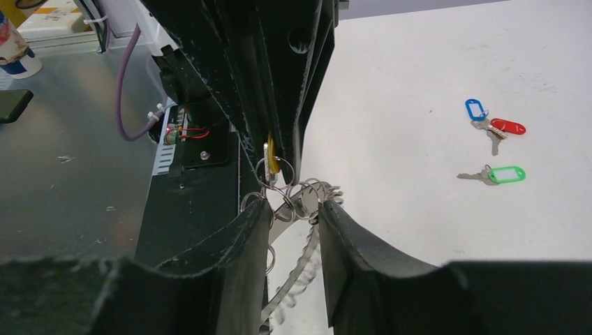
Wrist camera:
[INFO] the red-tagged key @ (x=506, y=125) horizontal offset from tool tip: right by 31 cm
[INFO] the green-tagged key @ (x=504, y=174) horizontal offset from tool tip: right by 28 cm
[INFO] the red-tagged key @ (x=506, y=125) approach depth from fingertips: 25 cm
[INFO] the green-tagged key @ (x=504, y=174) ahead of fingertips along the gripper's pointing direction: 17 cm
